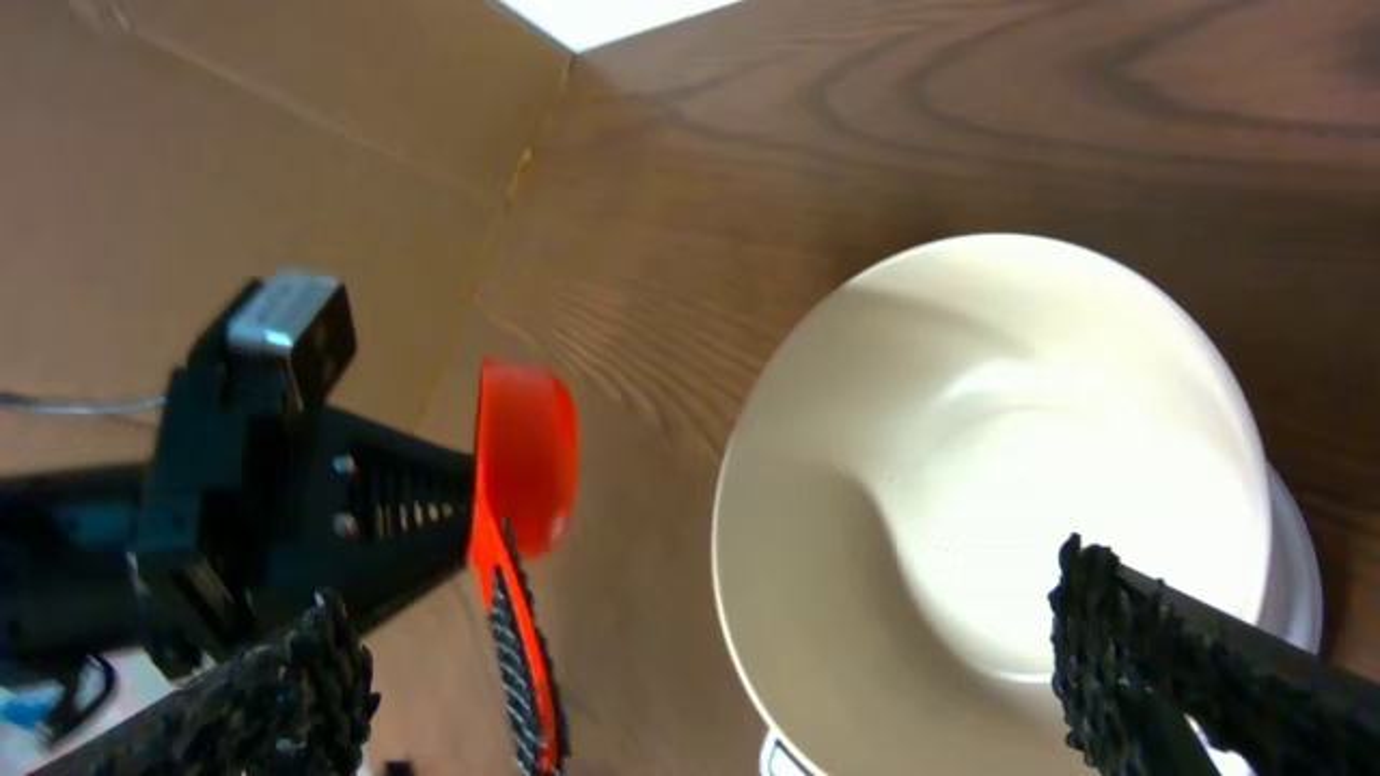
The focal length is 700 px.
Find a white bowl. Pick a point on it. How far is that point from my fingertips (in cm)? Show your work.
Where the fingertips would meet: at (682, 641), depth ≈ 9.5 cm
White bowl: at (995, 408), depth ≈ 25.8 cm
Forward = object depth - fingertip depth = 25.8 - 9.5 = 16.3 cm
Right of the fingertips ≈ 11.5 cm
Down from the fingertips ≈ -2.6 cm
Distance = sqrt(forward^2 + right^2 + down^2) = sqrt(16.3^2 + 11.5^2 + (-2.6)^2) = 20.1 cm
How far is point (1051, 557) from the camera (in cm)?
23.3
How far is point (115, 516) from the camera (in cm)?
18.6
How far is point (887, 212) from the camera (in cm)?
38.6
